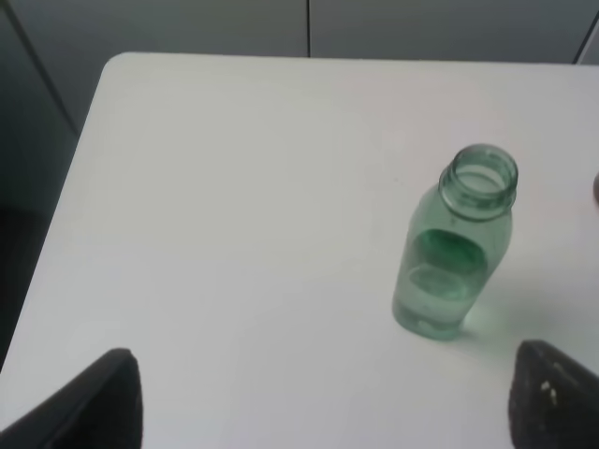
Q: How wide is the bottle, for grasping purposes?
A: 6.6 centimeters
